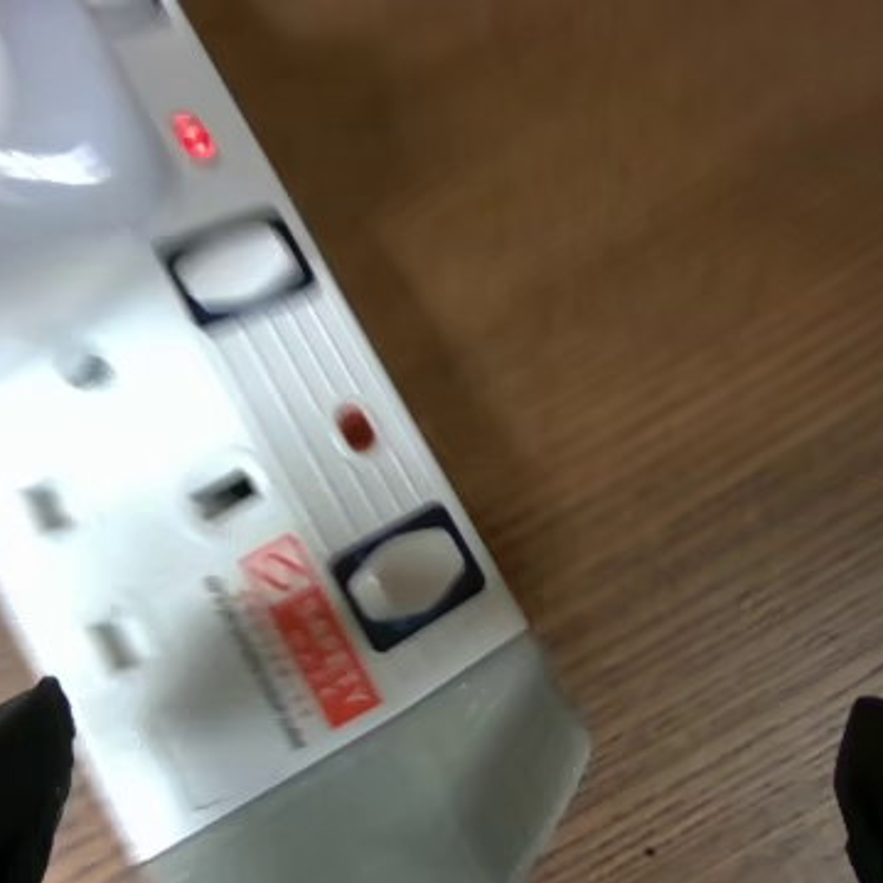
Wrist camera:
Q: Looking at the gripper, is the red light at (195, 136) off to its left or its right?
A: Left.
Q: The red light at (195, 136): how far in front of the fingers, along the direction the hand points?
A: 0.063 m.
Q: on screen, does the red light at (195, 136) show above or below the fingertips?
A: Above.
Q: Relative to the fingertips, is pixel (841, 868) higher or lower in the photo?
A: Lower.
